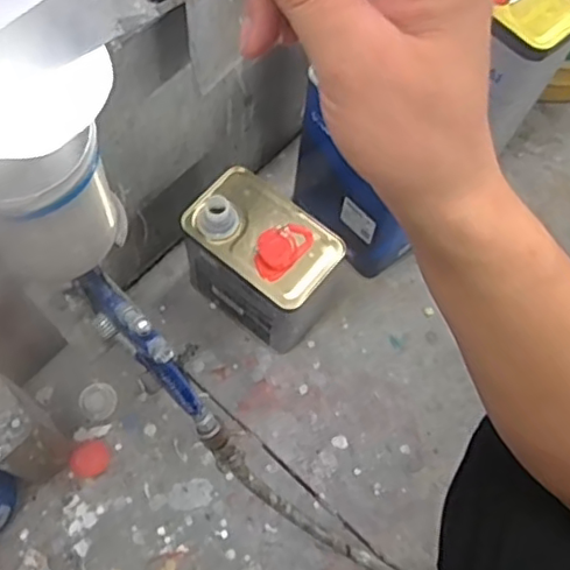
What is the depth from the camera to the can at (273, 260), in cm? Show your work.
Edges: (189, 206), (324, 309)
Physical size across the line of sight ≈ 20.0 cm
Size in pixels = √((324 − 189)² + (309 − 206)²) = 170 px
Focal length ≈ 680 px
Distance = focal length × physical size ÷ size in pixels = 680 × 20.0 ÷ 170 = 80.0 cm
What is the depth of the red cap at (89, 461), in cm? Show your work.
Edges: (69, 459), (110, 459)
Physical size across the line of sight ≈ 4.8 cm
Size in pixels = 110 − 69 = 41 px
Distance = focal length × physical size ÷ size in pixels = 680 × 4.8 ÷ 41 = 79.6 cm
